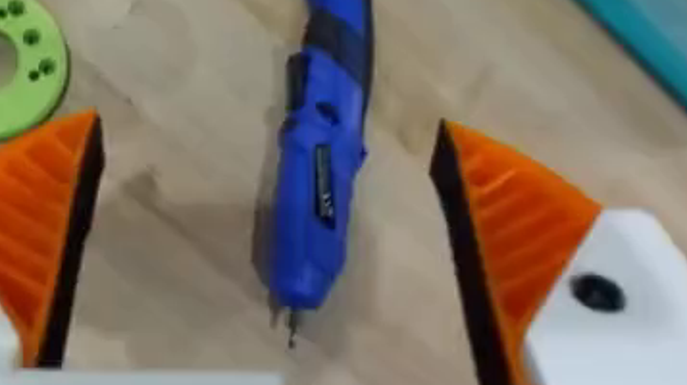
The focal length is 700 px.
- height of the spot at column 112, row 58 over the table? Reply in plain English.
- Its height is 0 mm.
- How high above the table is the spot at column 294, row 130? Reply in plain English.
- It's 34 mm up.
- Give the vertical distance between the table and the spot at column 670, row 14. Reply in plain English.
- It's 57 mm up.
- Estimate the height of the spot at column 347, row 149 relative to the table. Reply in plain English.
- Its height is 38 mm.
